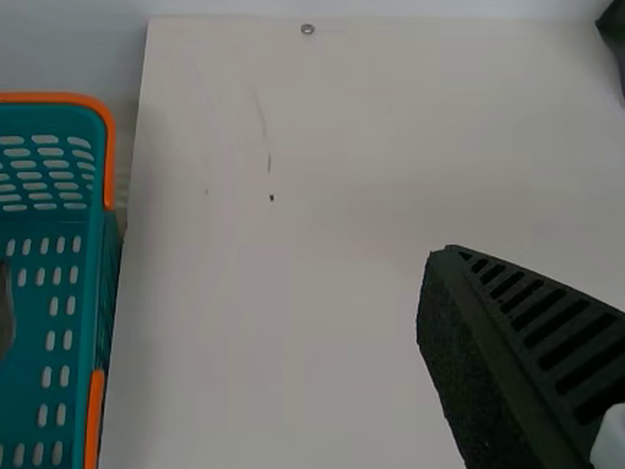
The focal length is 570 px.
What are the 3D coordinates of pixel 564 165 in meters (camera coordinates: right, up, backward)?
(0.234, 0.065, -0.548)

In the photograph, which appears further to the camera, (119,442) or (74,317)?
(74,317)

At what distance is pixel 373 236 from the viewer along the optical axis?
19.57 inches

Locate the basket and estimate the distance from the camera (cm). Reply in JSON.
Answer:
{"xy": [99, 267], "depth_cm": 38.6}

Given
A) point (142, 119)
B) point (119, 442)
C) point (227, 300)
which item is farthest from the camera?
point (142, 119)

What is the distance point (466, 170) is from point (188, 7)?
32.9 cm

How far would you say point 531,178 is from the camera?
1.766ft

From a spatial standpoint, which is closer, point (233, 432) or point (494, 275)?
point (494, 275)

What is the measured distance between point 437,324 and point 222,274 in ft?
1.228

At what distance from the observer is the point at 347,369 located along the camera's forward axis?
446 mm

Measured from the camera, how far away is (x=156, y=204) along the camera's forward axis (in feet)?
1.606

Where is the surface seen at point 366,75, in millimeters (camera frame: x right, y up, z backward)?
(54, 160, -573)

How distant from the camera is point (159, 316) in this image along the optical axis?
17.62 inches

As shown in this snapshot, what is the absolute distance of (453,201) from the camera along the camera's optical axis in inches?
20.46

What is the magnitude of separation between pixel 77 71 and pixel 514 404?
26.65 inches

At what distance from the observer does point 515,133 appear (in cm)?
55.9

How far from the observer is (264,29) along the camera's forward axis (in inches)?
23.17

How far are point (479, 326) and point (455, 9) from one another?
0.590 meters
